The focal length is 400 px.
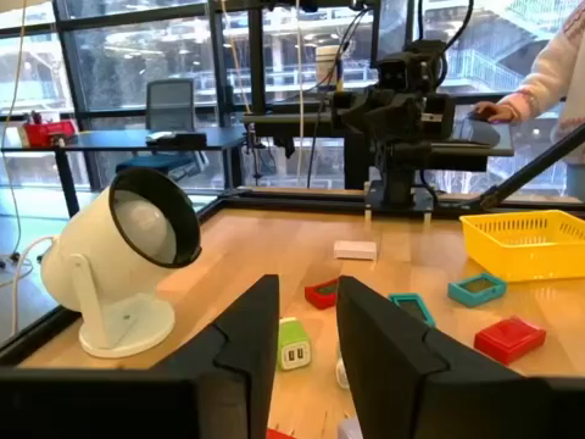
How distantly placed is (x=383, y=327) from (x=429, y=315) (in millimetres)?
389

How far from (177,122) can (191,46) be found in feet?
2.313

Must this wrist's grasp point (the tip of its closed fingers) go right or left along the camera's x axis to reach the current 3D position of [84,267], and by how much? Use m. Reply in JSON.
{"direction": "left", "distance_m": 0.195}

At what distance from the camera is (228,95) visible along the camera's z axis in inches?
130.56

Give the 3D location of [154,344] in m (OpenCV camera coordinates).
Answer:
(-0.147, 0.133, 0.409)

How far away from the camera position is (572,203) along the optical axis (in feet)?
2.411

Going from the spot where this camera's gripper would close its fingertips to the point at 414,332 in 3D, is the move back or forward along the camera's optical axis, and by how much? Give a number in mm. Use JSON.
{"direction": "back", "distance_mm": 36}

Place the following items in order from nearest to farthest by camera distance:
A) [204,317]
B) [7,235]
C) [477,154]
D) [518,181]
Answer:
[204,317] → [518,181] → [477,154] → [7,235]

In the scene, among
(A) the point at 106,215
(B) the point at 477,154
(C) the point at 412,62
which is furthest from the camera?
(B) the point at 477,154

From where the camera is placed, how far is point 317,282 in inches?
20.99

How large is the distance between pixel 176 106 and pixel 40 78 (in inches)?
61.61

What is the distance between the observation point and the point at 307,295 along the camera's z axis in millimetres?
488

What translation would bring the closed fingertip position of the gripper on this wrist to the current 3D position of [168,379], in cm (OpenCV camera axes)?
(-1.5, -0.6, -7.5)

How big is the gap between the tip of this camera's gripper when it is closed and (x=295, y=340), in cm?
27.5

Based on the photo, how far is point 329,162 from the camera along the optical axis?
218.8 cm

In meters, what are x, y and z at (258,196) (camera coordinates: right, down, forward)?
(-0.076, -0.050, 0.880)

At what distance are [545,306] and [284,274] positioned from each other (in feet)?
1.031

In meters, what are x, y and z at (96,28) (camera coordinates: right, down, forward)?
(-1.669, -1.625, 3.257)

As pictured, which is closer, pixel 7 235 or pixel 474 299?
pixel 474 299

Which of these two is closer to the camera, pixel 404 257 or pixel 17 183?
pixel 404 257

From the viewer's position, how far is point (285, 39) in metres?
2.760

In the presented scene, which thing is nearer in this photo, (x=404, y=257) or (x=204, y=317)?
(x=204, y=317)

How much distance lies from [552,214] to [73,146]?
7.947ft

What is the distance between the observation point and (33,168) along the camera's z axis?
3.782 metres

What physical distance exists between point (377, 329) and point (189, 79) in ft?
10.608

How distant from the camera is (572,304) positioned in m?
0.467

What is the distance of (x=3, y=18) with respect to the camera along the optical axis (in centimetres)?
340.1
